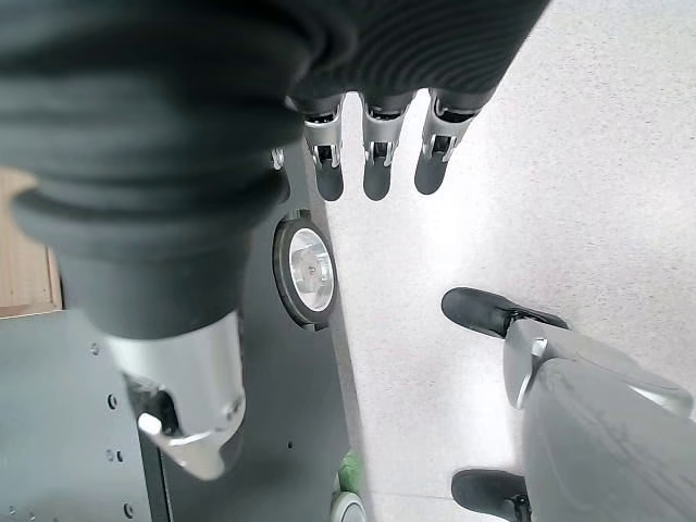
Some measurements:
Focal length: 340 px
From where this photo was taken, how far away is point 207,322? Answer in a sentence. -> Along the camera's viewing axis, point 207,322 is 0.069 m out.
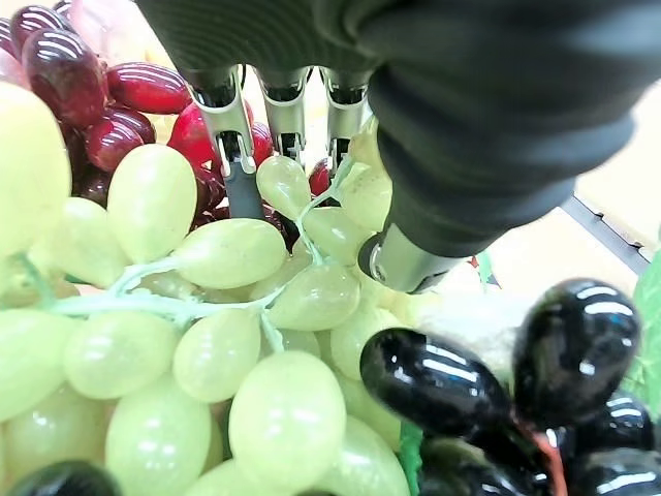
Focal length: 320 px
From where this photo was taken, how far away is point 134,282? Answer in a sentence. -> Along the camera's viewing axis, point 134,282 is 0.103 m out.
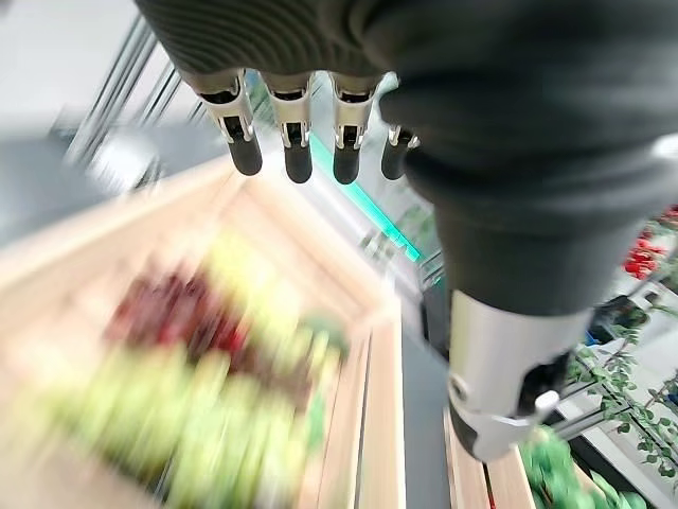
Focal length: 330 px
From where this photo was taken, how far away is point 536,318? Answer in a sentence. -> Along the camera's viewing axis, point 536,318 is 0.066 m out.
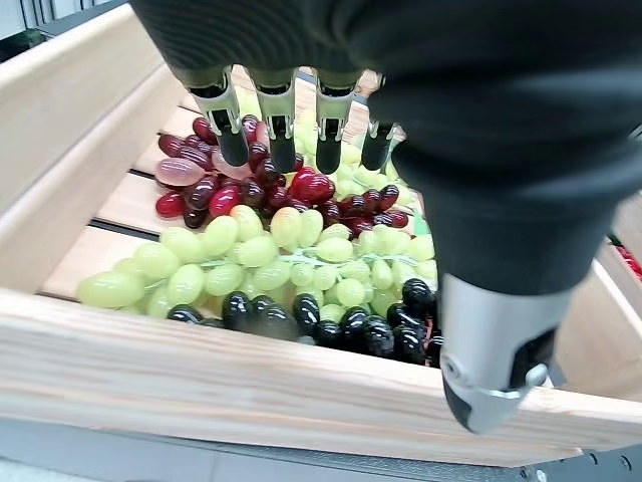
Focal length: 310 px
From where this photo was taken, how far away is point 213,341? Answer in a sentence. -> Along the camera's viewing axis, point 213,341 is 0.103 m out.
